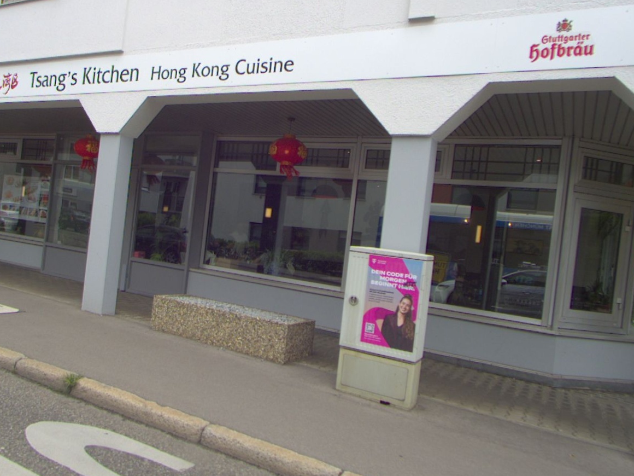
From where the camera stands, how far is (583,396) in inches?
276

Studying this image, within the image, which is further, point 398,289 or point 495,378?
point 495,378

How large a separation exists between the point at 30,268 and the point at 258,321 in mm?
7738

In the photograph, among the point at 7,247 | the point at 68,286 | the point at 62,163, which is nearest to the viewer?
the point at 68,286

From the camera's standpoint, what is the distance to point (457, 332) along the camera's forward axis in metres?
7.75

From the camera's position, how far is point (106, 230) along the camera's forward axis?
24.1 ft

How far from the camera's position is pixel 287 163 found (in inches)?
304

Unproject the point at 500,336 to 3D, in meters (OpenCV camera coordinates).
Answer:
(2.39, 1.26, 7.55)

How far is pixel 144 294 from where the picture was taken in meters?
9.92

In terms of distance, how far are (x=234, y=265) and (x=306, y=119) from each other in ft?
10.4

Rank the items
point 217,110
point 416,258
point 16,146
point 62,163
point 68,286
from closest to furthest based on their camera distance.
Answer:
point 416,258, point 217,110, point 68,286, point 62,163, point 16,146

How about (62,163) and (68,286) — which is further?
(62,163)

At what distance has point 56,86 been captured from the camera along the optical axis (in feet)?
25.7

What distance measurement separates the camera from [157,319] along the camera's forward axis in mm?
6872

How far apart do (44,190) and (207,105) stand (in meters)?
6.39

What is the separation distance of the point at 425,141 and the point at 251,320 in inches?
107

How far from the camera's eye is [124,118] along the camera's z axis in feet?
23.9

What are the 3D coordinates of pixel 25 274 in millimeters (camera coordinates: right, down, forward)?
(-6114, 748, 10604)

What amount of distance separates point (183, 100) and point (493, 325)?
16.6 feet

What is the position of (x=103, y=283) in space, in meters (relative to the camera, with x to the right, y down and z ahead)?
(-3.04, 0.63, 7.35)

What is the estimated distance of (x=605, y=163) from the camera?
8.64 m

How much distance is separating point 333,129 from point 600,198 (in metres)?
3.70

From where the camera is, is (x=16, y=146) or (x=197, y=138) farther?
(x=16, y=146)
